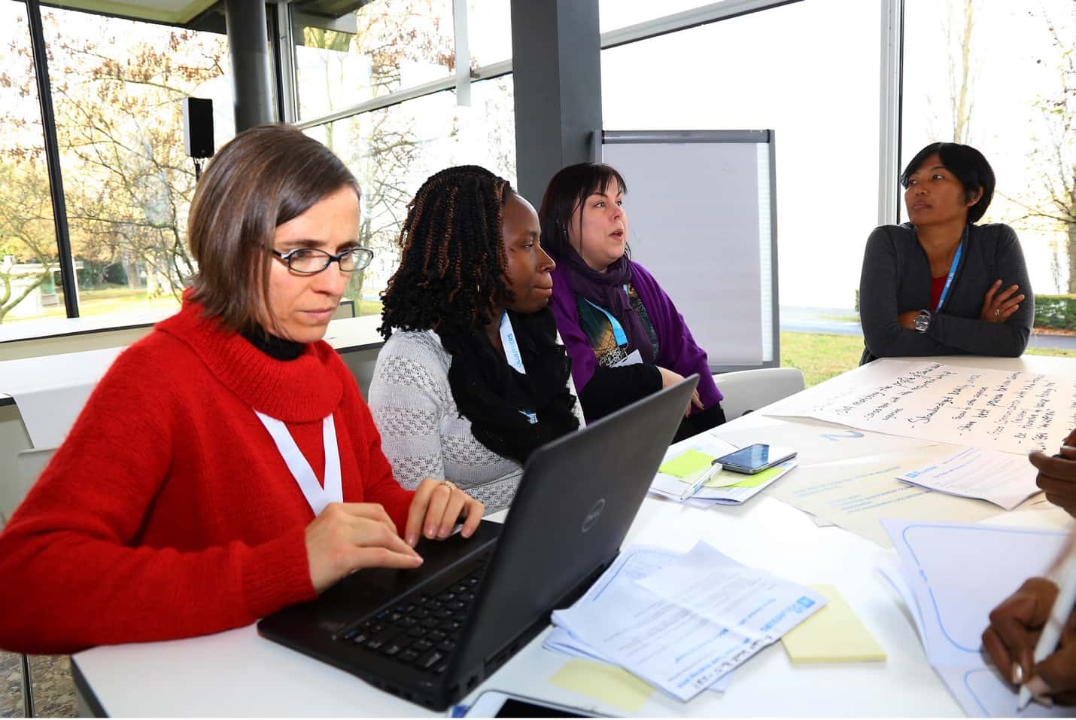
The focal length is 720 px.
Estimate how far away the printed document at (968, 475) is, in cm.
134.6
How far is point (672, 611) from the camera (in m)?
0.839
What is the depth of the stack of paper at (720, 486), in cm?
136.9
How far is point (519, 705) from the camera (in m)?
0.718
